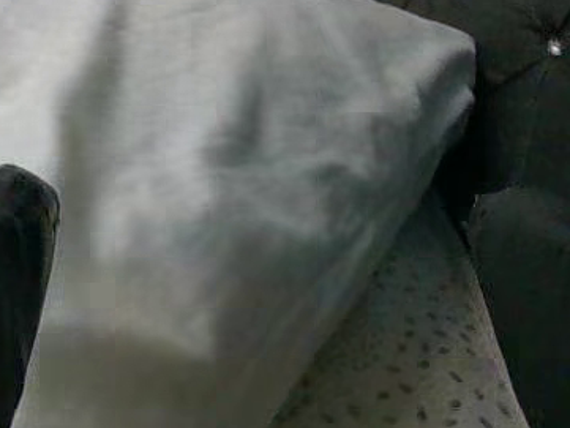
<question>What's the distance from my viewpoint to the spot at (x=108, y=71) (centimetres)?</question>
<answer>25.3 cm</answer>
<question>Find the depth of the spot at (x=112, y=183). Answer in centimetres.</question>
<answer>20.3 cm</answer>
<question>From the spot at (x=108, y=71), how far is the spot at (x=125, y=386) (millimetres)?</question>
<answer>143 mm</answer>
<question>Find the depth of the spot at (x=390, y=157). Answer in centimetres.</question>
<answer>35.4 cm</answer>
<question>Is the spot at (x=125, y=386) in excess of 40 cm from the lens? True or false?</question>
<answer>False</answer>
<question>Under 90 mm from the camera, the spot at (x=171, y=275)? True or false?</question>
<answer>False</answer>
